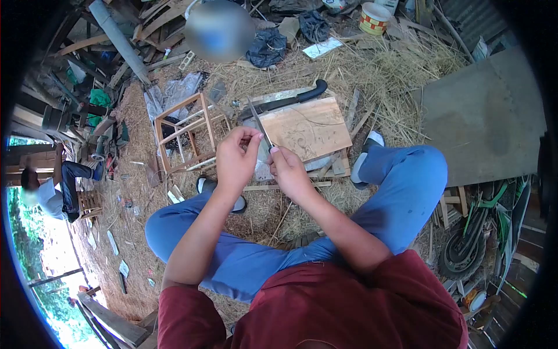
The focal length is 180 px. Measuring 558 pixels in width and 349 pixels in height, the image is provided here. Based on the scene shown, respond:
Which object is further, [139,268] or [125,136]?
[139,268]

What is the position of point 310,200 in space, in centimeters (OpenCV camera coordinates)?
(5.9, 4.5, 33.5)

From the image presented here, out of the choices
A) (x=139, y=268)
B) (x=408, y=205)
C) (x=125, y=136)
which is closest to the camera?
(x=408, y=205)

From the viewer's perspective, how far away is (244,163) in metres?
0.321

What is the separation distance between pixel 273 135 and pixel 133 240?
1.287 m

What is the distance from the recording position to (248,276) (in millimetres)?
401

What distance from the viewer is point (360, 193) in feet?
2.576

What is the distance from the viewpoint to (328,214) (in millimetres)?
334

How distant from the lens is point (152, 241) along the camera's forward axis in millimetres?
329

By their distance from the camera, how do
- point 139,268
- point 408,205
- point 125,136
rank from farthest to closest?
point 139,268 > point 125,136 > point 408,205

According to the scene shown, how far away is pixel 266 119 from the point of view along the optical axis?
1.885ft

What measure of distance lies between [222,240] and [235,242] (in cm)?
3.3

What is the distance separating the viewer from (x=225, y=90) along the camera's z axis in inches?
33.39

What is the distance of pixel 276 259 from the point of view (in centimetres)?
45.1

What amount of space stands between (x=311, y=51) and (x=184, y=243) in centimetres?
99.4

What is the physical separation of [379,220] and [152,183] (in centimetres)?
112.9

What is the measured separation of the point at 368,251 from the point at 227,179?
1.031ft

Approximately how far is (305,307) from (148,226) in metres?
0.386

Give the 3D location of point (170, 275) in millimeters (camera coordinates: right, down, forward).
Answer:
(-225, 201, 274)

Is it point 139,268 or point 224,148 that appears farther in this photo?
point 139,268

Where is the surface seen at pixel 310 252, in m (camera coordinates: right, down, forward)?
(0.086, 0.207, 0.458)

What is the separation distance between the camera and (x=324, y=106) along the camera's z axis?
1.925ft

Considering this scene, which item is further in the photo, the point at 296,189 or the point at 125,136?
the point at 125,136
